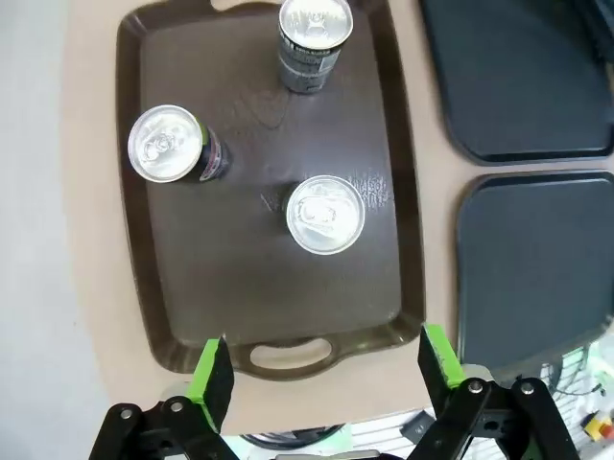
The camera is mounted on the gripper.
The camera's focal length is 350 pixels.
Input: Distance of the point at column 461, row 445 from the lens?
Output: 6.8cm
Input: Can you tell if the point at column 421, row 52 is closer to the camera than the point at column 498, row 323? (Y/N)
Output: Y
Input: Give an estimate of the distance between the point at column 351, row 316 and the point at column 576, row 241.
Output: 34.1cm
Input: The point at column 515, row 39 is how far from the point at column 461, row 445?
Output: 47.3cm
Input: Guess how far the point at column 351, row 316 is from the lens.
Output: 36.4cm
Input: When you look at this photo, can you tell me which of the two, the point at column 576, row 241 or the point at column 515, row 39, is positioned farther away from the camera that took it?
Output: the point at column 576, row 241
